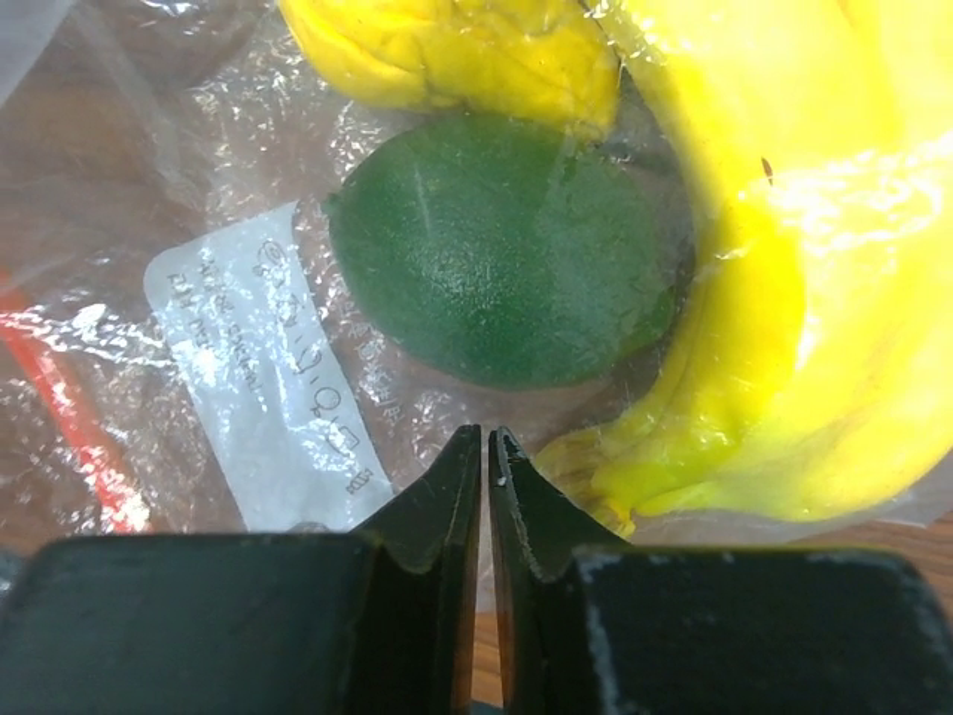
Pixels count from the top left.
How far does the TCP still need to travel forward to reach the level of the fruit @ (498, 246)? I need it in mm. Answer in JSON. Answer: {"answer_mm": 17}
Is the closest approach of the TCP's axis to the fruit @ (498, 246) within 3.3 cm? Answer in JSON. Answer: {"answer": false}
